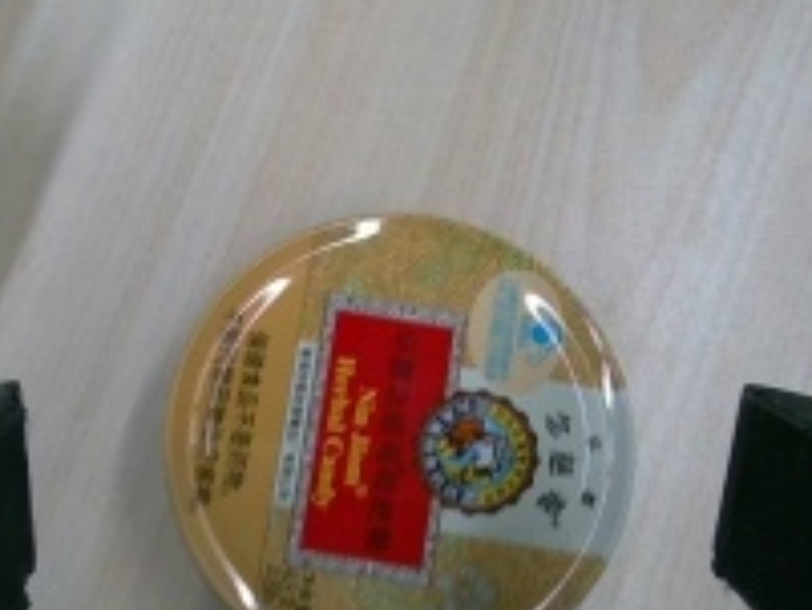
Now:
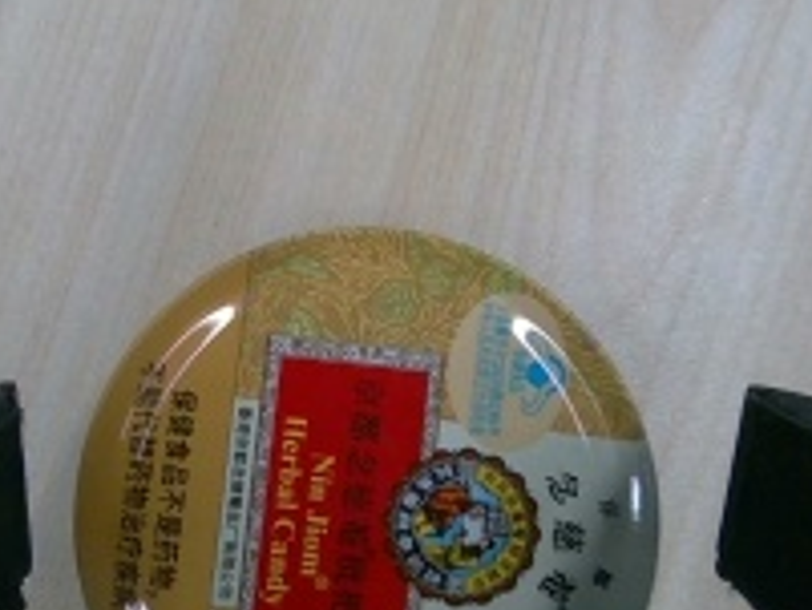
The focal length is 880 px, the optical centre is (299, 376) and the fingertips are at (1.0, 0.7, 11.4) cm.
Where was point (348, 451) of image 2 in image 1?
[387, 387]
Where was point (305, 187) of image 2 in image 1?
[354, 192]
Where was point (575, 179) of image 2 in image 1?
[574, 198]
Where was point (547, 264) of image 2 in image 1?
[549, 265]
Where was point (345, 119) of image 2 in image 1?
[389, 140]
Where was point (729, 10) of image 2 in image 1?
[701, 72]
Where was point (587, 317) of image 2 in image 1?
[582, 294]
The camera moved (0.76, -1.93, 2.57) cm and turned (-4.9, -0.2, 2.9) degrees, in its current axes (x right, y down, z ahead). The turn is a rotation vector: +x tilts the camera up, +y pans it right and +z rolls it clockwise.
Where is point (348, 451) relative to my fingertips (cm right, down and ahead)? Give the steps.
Match in image 1: (387, 387)
Lens distortion: small
Without the rotation = (387, 387) rotated by (4.9, 0.2, -2.9) degrees = (389, 307)
Parallax in y = 307 - 451 = -144 px
Pixels from centre = 307 - 376 = -69 px
Depth = (focal length · move down - pixels from centre · move ahead) / parallax = (880 · (-1.93) - (-69) · 2.57) / (-144) = (-1698.4 - (-177.33)) / (-144) = -1521.07 / (-144) = 10.6 cm
Right of the camera = (x - centre x) · depth / focal length = (348 - 299) · 10.6 / 880 = 0.6 cm
Down from the camera = (y - centre y) · depth / focal length = (451 - 376) · 10.6 / 880 = 0.9 cm
Offset = (right, down, depth) - fingertips = (0.6, 0.9, 10.6) - (1.0, 0.7, 11.4) = (-0.4, 0.2, -0.8) cm
If I closed now, would that point be between the fingertips? yes
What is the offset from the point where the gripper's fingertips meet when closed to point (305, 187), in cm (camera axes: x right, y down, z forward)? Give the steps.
Match in image 1: (354, 192)
Lens distortion: small
Without the rotation = (354, 192) rotated by (4.9, 0.2, -2.9) degrees = (347, 109)
Parallax in y = 109 - 187 = -78 px
Pixels from centre = 109 - 376 = -267 px
Depth = (focal length · move down - pixels from centre · move ahead) / parallax = (880 · (-1.93) - (-267) · 2.57) / (-78) = (-1698.4 - (-686.19)) / (-78) = -1012.21 / (-78) = 13.0 cm
Right of the camera = (x - centre x) · depth / focal length = (305 - 299) · 13.0 / 880 = 0.1 cm
Down from the camera = (y - centre y) · depth / focal length = (187 - 376) · 13.0 / 880 = -2.8 cm
Offset = (right, down, depth) - fingertips = (0.1, -2.8, 13.0) - (1.0, 0.7, 11.4) = (-0.9, -3.5, 1.6) cm
If I closed now, would that point be between the fingertips? no
